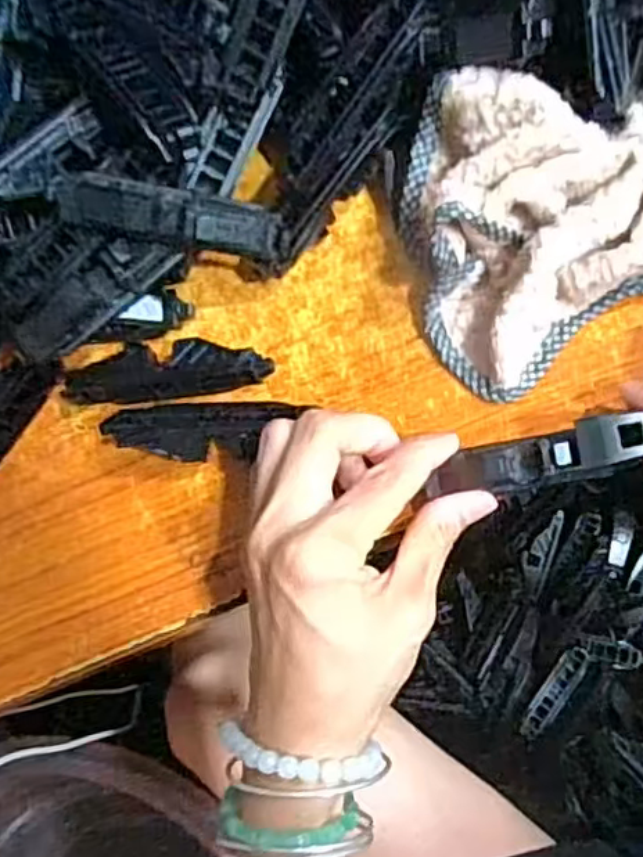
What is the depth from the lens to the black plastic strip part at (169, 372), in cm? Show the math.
Edge pixels: (63, 388), (273, 363)
Actual span across the line of sight ≈ 8.4 cm
Apparent span = √((273 − 63)² + (388 − 363)²) = 211 px
Focal length ≈ 820 px
Distance from the camera = focal length × actual span / apparent span = 820 × 8.4 / 211 = 32.6 cm
